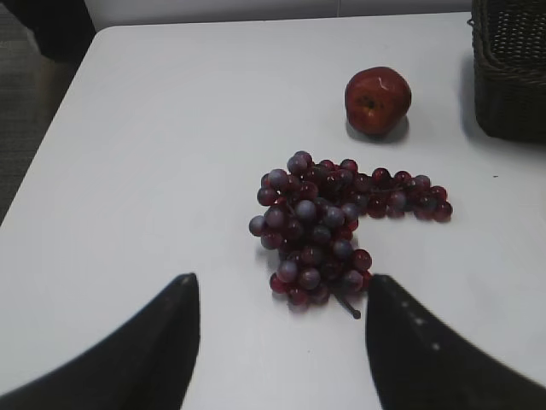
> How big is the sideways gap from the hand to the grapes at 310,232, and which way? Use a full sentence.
The left-right offset of the grapes at 310,232 with respect to the end effector is 2.5 cm right.
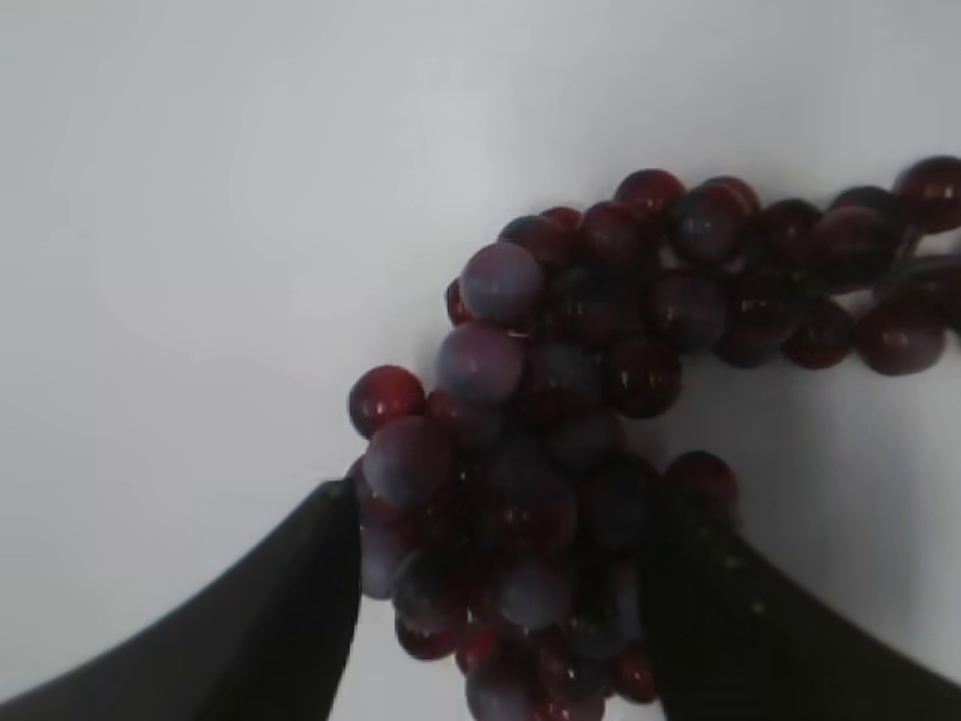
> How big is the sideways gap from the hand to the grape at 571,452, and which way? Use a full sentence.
The left-right offset of the grape at 571,452 with respect to the end effector is 1.5 cm right.
